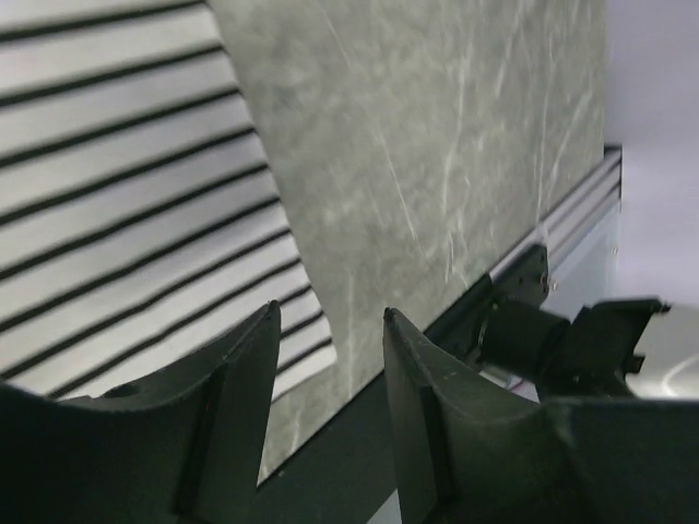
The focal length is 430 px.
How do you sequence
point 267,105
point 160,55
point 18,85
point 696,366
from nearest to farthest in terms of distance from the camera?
point 18,85 → point 160,55 → point 267,105 → point 696,366

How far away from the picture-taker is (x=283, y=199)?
0.23m

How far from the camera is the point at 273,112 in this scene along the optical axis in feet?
0.70

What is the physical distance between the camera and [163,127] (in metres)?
0.18

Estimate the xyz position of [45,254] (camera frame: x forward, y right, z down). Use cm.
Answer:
(16.8, -12.0, -0.4)

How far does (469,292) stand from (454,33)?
7.91 inches

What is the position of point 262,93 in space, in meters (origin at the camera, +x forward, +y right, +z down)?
(0.208, -0.042, -0.084)

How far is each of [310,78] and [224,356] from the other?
0.570ft

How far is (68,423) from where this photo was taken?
0.04 metres

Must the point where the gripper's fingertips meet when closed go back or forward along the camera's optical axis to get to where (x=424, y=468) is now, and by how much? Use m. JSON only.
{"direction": "back", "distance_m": 0.079}

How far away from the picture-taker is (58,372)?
0.592 ft

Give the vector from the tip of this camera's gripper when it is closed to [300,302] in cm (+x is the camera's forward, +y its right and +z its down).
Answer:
(10.6, -2.2, 0.5)

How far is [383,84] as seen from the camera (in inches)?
10.04

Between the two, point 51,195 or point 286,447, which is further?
point 286,447

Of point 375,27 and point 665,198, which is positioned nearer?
point 375,27

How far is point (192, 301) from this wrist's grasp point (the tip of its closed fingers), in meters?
0.10

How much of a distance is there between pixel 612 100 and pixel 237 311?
0.48 m

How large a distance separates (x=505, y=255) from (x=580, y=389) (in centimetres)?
14.1

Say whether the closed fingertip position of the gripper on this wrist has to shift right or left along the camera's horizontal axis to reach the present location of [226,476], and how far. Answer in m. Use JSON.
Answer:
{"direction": "left", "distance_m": 0.019}

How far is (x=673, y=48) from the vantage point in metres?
0.41

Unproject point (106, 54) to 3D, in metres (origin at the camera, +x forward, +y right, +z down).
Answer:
(0.164, -0.094, -0.082)

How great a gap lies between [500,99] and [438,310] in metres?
0.17

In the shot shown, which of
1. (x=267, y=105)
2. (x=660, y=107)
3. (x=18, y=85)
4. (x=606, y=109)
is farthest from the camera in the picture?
(x=606, y=109)

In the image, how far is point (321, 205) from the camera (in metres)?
0.25

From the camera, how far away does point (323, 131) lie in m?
0.24

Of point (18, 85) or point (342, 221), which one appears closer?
point (18, 85)

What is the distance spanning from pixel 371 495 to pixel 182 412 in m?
0.33
